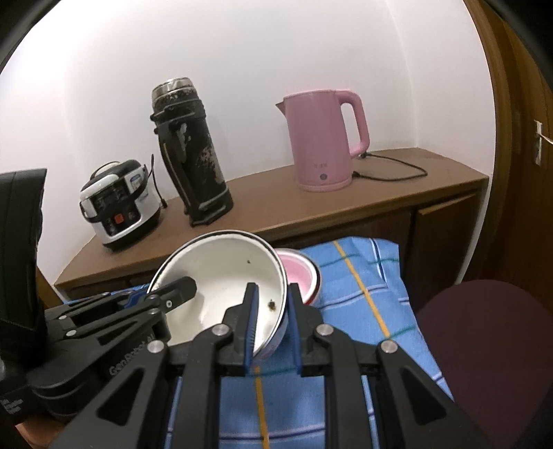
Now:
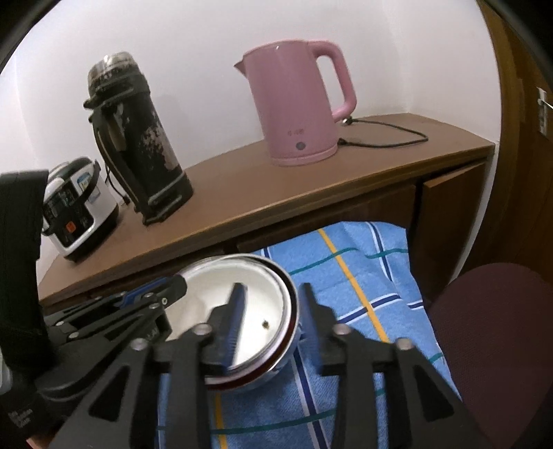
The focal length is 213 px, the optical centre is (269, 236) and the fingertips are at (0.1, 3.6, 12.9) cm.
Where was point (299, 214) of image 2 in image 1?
[319, 229]
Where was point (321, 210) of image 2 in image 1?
[335, 227]
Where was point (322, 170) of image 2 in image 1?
[339, 197]
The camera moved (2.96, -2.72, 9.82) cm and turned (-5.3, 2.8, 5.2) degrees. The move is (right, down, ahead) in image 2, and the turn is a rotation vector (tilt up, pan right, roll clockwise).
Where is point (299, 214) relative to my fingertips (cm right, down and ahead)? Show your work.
Same point in image 1: (319, 229)
Lens distortion: small
Corrected for the turn = (319, 229) rotated by (5.3, -2.8, -5.2) degrees = (307, 205)
Parallax in y = 205 - 214 = -9 px, too small to triangulate
Depth by eye: about 29.5 cm
Right of the camera = (x - centre x) * depth / focal length = (299 - 269) * 29.5 / 213 = 4.2 cm
Down from the camera = (y - centre y) * depth / focal length = (214 - 236) * 29.5 / 213 = -3.0 cm
From the fingertips = (right, down, depth) - fingertips = (4.2, -3.0, 29.5) - (0.1, 3.6, 12.9) = (4.1, -6.6, 16.6) cm
Would closing now pinch that exact spot? no
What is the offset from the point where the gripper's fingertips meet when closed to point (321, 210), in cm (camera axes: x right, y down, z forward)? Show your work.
Same point in image 1: (335, 227)
Lens distortion: small
Corrected for the turn = (335, 227) rotated by (5.3, -2.8, -5.2) degrees = (322, 202)
Parallax in y = 202 - 210 = -8 px, too small to triangulate
Depth by eye: about 29.7 cm
Right of the camera: about 7.4 cm
Down from the camera: about -3.8 cm
From the fingertips = (right, down, depth) - fingertips = (7.4, -3.8, 29.7) - (0.1, 3.6, 12.9) = (7.3, -7.4, 16.8) cm
Would closing now pinch that exact spot? no
